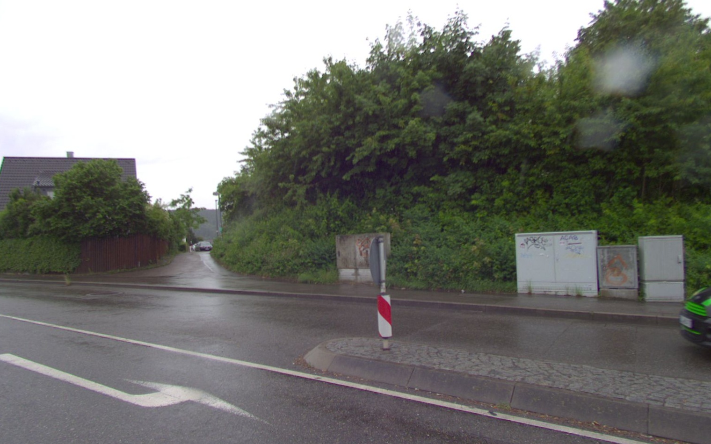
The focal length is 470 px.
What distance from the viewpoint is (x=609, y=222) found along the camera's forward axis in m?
13.9

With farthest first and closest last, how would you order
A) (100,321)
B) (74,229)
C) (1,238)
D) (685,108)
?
(1,238)
(74,229)
(685,108)
(100,321)

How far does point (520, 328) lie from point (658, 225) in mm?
4999

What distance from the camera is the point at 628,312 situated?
37.0ft

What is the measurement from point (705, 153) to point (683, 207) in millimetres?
2027

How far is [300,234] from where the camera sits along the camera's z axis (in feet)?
57.4

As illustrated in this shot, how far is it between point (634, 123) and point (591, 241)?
413 cm

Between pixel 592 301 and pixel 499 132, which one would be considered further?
pixel 499 132

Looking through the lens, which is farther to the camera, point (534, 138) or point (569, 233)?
point (534, 138)

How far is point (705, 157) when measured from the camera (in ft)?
44.2

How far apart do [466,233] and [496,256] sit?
1.51 m

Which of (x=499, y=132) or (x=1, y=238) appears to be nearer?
(x=499, y=132)

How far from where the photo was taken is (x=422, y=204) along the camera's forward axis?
53.4 feet

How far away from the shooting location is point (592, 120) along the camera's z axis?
14.0 metres

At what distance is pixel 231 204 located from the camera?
33.1 metres

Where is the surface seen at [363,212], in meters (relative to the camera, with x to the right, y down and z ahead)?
(0.27, -0.35, 18.08)

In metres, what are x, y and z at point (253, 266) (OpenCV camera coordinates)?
(-4.10, 1.75, 18.46)

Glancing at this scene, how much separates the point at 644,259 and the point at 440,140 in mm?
7075

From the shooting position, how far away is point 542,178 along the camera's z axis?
50.8ft

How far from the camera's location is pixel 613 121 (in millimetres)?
14073

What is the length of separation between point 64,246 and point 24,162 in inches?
826

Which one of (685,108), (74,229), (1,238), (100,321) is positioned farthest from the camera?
(1,238)

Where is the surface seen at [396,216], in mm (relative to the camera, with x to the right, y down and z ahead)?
(1469, -200, 17177)
